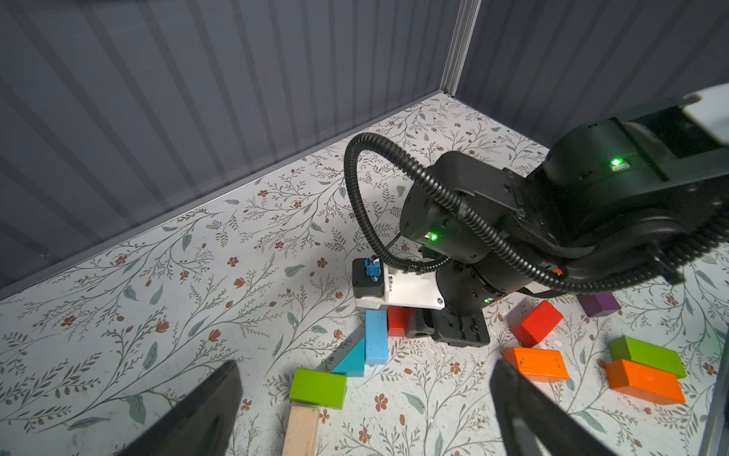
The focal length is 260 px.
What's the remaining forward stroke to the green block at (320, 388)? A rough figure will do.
5in
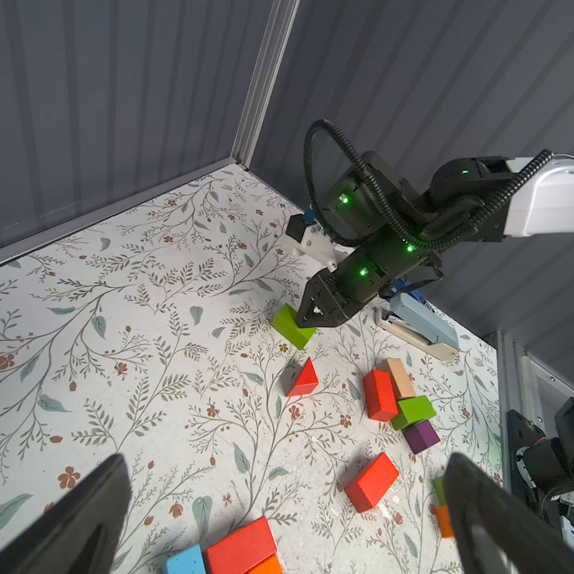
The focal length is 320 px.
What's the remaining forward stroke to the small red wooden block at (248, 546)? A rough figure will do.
4in
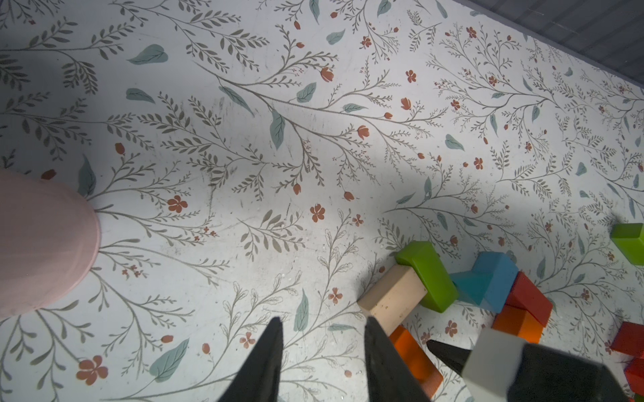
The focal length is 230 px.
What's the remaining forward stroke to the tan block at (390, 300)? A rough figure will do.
3in
